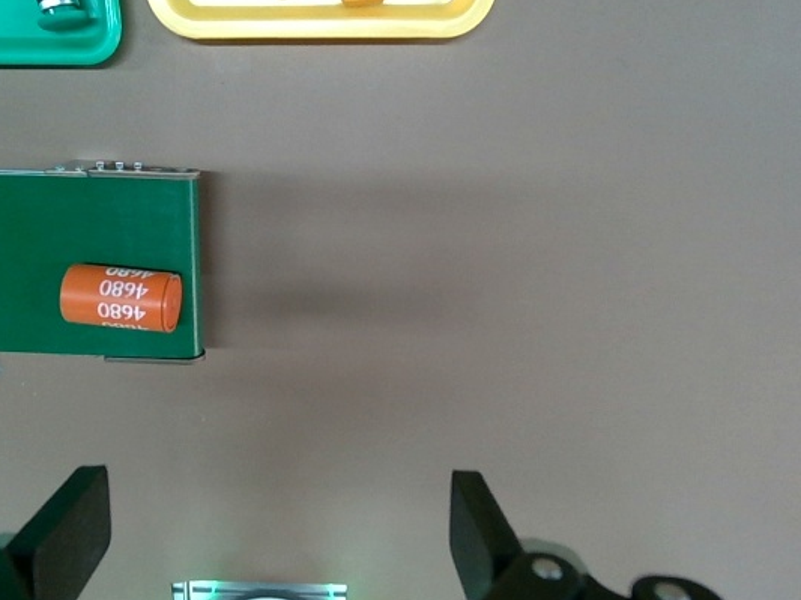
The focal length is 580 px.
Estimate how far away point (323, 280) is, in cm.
53.3
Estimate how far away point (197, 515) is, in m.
0.62
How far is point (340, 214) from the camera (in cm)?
51.3
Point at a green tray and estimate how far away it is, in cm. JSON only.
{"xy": [0, 233], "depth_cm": 45.0}
